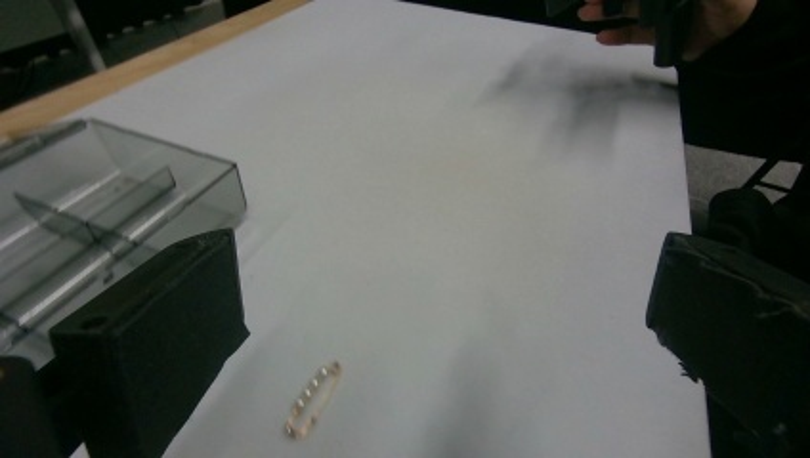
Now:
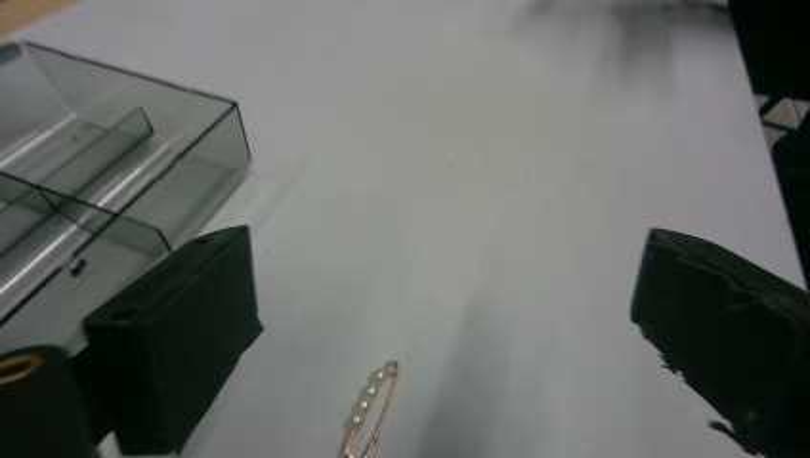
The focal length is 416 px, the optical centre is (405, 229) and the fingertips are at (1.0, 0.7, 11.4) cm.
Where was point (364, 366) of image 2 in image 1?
[313, 366]
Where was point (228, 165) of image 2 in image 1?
[228, 210]
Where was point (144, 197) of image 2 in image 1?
[159, 232]
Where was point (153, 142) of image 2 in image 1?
[174, 192]
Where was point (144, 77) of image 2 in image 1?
[171, 145]
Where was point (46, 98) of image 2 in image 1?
[99, 159]
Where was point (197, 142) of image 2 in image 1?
[204, 192]
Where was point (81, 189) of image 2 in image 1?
[117, 226]
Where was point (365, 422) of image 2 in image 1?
[308, 407]
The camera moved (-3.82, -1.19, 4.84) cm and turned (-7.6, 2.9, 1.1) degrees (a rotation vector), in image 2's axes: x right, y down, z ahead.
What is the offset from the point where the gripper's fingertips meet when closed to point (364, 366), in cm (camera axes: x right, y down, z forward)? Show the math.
Same point in image 1: (313, 366)
Lens distortion: small
Without the rotation = (313, 366) rotated by (7.6, -2.9, -1.1) degrees = (296, 310)
Shift in x = 296 - 364 = -68 px
Pixels from centre = 296 - 405 = -109 px
Depth = (focal length · move right - pixels from centre · move ahead) / shift = (416 · (-3.82) - (-109) · 4.84) / (-68) = (-1589.12 - (-527.56)) / (-68) = -1061.56 / (-68) = 15.6 cm
Right of the camera = (x - centre x) · depth / focal length = (364 - 405) · 15.6 / 416 = -1.5 cm
Down from the camera = (y - centre y) · depth / focal length = (366 - 229) · 15.6 / 416 = 5.1 cm
From the fingertips = (right, down, depth) - fingertips = (-1.5, 5.1, 15.6) - (1.0, 0.7, 11.4) = (-2.5, 4.4, 4.2) cm
Between the fingers? no
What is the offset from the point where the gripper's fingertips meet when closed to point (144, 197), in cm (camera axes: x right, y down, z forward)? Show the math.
Same point in image 1: (159, 232)
Lens distortion: small
Without the rotation = (159, 232) rotated by (7.6, -2.9, -1.1) degrees = (127, 181)
Shift in x = 127 - 144 = -17 px
Pixels from centre = 127 - 405 = -278 px
Depth = (focal length · move right - pixels from centre · move ahead) / shift = (416 · (-3.82) - (-278) · 4.84) / (-17) = (-1589.12 - (-1345.52)) / (-17) = -243.6 / (-17) = 14.3 cm
Right of the camera = (x - centre x) · depth / focal length = (144 - 405) · 14.3 / 416 = -9.0 cm
Down from the camera = (y - centre y) · depth / focal length = (197 - 229) · 14.3 / 416 = -1.1 cm
From the fingertips = (right, down, depth) - fingertips = (-9.0, -1.1, 14.3) - (1.0, 0.7, 11.4) = (-10.0, -1.8, 2.9) cm
Between the fingers? no
